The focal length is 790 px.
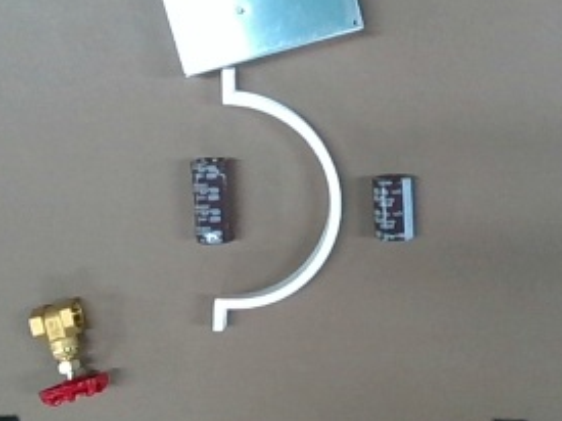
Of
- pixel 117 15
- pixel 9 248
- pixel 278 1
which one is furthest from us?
pixel 9 248

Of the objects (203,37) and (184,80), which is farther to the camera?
(184,80)

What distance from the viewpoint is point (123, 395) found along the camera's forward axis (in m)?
0.646

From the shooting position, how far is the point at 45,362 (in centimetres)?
64.1

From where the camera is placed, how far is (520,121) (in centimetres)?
59.5

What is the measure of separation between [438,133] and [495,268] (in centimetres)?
11.6

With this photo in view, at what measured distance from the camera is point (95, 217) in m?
0.617

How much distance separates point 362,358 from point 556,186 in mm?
203

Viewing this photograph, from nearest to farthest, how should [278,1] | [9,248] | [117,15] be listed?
[278,1]
[117,15]
[9,248]

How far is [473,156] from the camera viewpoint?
0.601m

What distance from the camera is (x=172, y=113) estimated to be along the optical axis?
59.9 centimetres

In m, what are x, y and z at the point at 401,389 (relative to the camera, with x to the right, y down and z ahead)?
(0.097, 0.142, 0.640)

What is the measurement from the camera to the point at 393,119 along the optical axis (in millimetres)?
597

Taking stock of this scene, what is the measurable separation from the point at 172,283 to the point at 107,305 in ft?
0.180

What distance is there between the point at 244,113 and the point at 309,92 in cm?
5.2

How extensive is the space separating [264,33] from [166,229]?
0.566 ft

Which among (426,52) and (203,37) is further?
(426,52)

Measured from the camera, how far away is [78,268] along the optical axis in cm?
62.6

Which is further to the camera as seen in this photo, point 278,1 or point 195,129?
point 195,129

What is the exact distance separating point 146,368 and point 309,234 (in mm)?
170

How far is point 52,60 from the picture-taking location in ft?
1.946

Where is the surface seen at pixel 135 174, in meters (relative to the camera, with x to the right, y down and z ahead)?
(-0.111, -0.028, 0.610)

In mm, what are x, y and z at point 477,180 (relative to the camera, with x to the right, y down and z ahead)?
(151, -23, 605)
